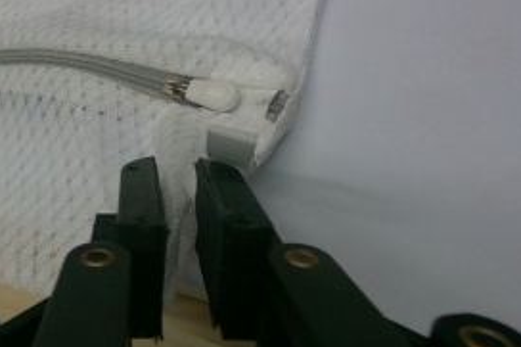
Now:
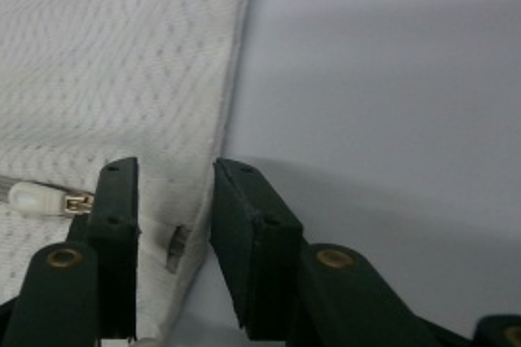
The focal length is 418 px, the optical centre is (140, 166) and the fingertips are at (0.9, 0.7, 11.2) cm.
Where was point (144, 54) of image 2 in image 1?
out of view
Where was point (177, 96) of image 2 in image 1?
[273, 19]
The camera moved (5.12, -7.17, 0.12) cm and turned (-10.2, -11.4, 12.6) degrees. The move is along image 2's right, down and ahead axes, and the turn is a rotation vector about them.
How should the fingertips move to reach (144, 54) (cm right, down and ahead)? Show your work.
In image 1: out of view, so can't triangulate
Estimated depth ≈ 14.8 cm
Right of the camera = (x − centre x) × depth / focal length = (144 − 140) × 14.8 / 418 = 0.1 cm
Down from the camera = (y − centre y) × depth / focal length = (54 − 166) × 14.8 / 418 = -4.0 cm
From the fingertips = (right, down, depth) − fingertips = (0.1, -4.0, 14.8) − (0.9, 0.7, 11.2) = (-0.8, -4.7, 3.6) cm
Would the fingertips close on that exact spot? no
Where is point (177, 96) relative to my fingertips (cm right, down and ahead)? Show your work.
In image 1: (273, 19)
Lens distortion: small
Corrected for the turn = (273, 19) rotated by (10.2, 11.4, -12.6) degrees = (337, -130)
Parallax in y = -130 − 96 = -226 px
Pixels from centre = -130 − 166 = -296 px
Depth = (focal length × move down − pixels from centre × move ahead) / parallax = (418 × (-7.17) − (-296) × 0.12) / (-226) = (-2997.06 − (-35.52)) / (-226) = -2961.54 / (-226) = 13.1 cm
Right of the camera = (x − centre x) × depth / focal length = (177 − 140) × 13.1 / 418 = 1.2 cm
Down from the camera = (y − centre y) × depth / focal length = (96 − 166) × 13.1 / 418 = -2.2 cm
From the fingertips = (right, down, depth) − fingertips = (1.2, -2.2, 13.1) − (0.9, 0.7, 11.2) = (0.3, -2.9, 1.9) cm
Would the fingertips close on that exact spot? no
